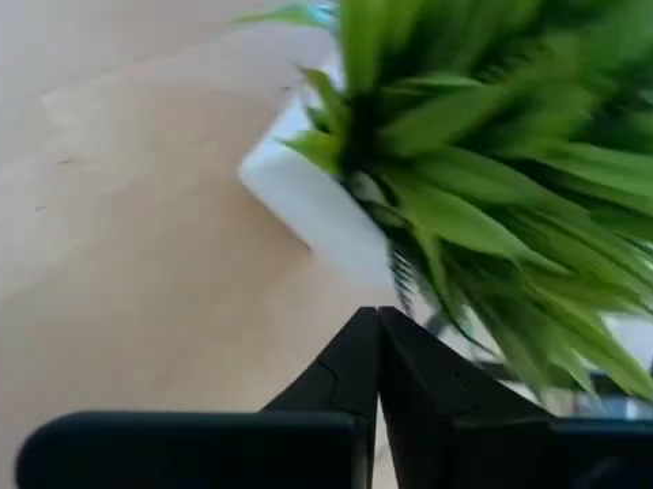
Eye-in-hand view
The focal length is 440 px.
**Question:** In the actual world, the spot at pixel x=230, y=283 is how far from the spot at pixel x=421, y=38?
**Answer:** 10.9 centimeters.

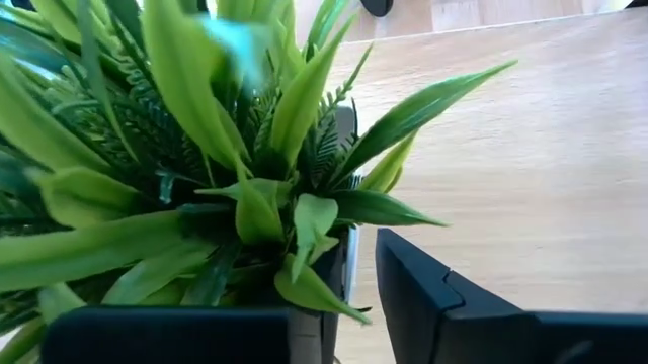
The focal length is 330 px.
**Question:** In the actual world, the spot at pixel x=68, y=220 is how far from the spot at pixel x=394, y=26?
**Answer:** 33.7 centimeters.

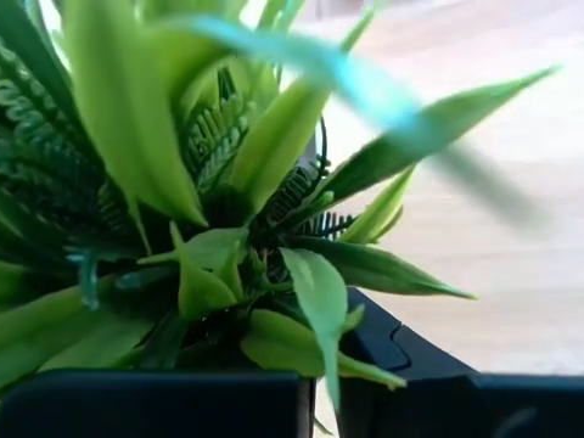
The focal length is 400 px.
**Question:** In the actual world, the spot at pixel x=200, y=201 is how far from the spot at pixel x=303, y=218?
**Answer:** 2.4 centimeters.

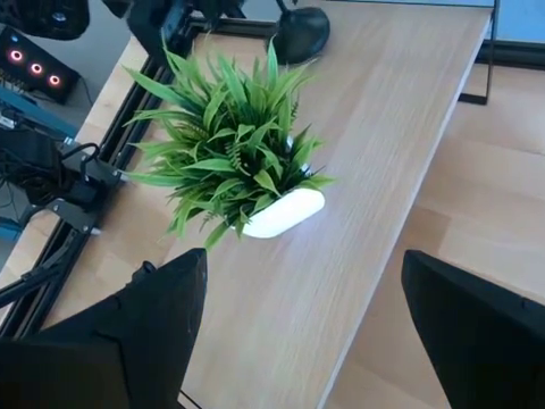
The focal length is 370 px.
**Question:** In the actual world, the spot at pixel x=324, y=131 is how far from the spot at pixel x=192, y=34?
**Answer:** 48.7 centimeters.

